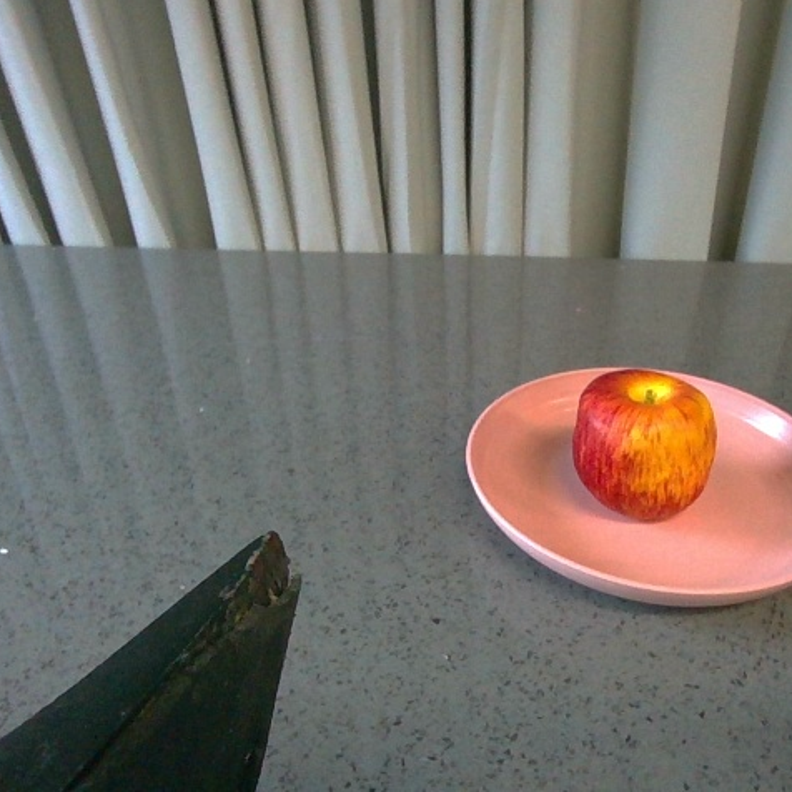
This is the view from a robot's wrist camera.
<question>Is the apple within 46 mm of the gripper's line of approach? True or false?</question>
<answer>false</answer>
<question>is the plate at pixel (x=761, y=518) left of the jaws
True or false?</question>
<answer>false</answer>
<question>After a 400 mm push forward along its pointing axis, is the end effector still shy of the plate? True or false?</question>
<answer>false</answer>
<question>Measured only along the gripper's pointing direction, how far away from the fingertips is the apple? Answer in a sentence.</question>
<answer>Depth-wise, along the approach, the apple lies in front of the fingers by 169 mm.</answer>
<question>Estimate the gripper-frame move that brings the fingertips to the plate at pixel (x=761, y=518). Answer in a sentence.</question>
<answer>In the tool frame, the offset from the fingertips to the plate at pixel (x=761, y=518) is 126 mm to the right, 148 mm down and 182 mm forward.</answer>
